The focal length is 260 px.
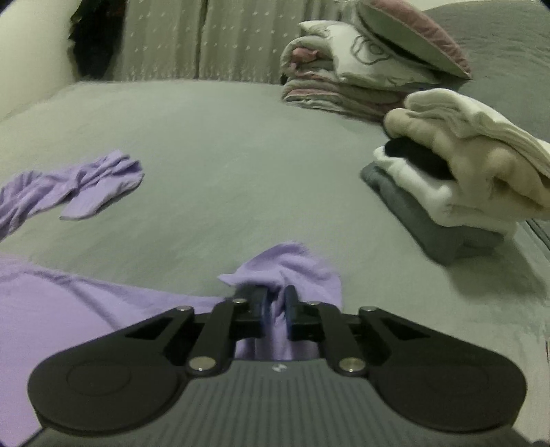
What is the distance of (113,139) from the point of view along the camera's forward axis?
377mm

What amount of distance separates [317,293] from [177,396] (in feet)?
0.45

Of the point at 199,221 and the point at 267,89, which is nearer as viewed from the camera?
the point at 199,221

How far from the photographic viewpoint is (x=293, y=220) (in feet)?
0.83

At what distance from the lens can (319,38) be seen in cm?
70.6

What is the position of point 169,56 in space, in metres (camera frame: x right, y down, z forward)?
(-0.994, -1.587, 1.807)

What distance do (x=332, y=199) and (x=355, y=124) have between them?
1.590 ft

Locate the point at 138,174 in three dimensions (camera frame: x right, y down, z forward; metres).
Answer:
(-0.172, -0.068, 0.279)

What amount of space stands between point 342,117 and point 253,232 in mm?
658

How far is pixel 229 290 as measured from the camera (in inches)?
6.70

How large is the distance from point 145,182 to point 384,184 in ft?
0.97

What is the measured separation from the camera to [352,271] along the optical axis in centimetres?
20.7

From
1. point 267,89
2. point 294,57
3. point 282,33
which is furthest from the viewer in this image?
point 282,33

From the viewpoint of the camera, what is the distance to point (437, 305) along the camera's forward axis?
18.3cm

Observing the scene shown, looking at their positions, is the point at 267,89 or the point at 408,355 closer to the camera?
the point at 408,355

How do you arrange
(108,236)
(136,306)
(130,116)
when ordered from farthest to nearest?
1. (130,116)
2. (108,236)
3. (136,306)

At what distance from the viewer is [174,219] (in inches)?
8.84

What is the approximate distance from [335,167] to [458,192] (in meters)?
0.21

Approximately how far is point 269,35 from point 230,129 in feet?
6.47

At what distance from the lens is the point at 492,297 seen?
0.628ft

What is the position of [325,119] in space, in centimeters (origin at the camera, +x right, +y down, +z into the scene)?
(13.3, -30.6, 66.0)

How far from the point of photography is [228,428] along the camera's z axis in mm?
35

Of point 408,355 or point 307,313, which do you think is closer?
point 408,355
